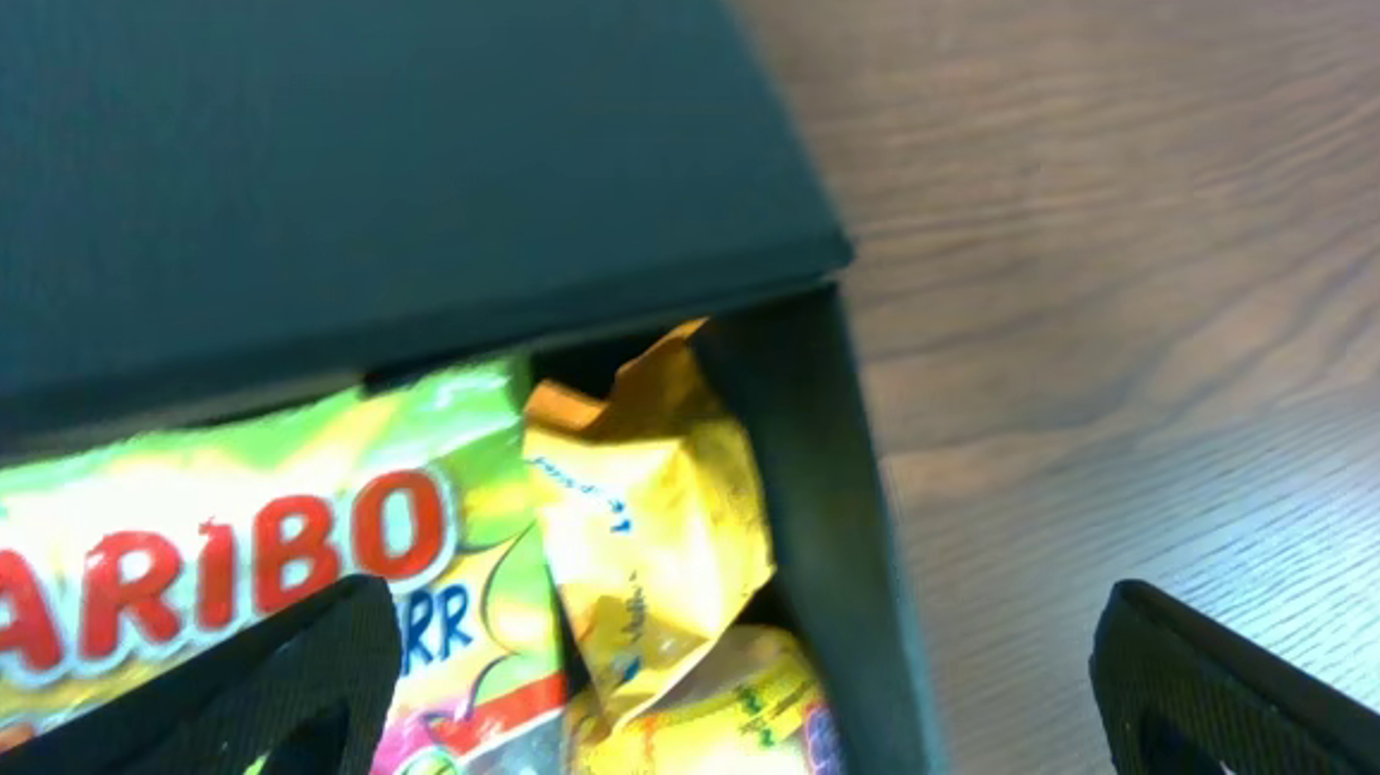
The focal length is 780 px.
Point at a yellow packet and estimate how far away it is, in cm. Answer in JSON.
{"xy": [642, 460], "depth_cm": 14.7}
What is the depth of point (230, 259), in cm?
10.5
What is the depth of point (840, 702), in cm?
16.7
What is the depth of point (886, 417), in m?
0.229
